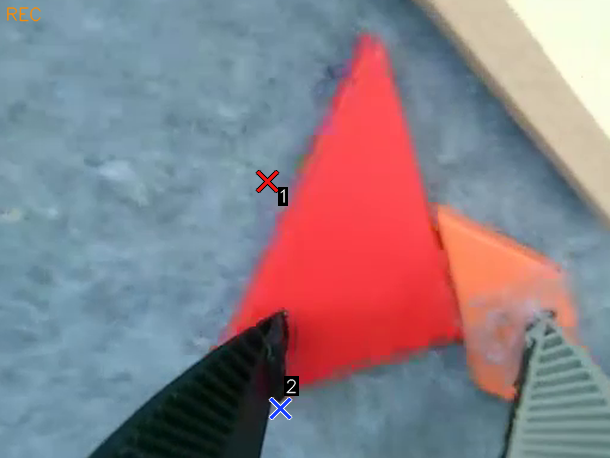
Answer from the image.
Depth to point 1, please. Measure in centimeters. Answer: 10.9 centimetres.
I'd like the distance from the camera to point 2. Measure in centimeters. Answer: 13.2 centimetres.
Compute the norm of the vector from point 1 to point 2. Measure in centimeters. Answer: 5.9 centimetres.
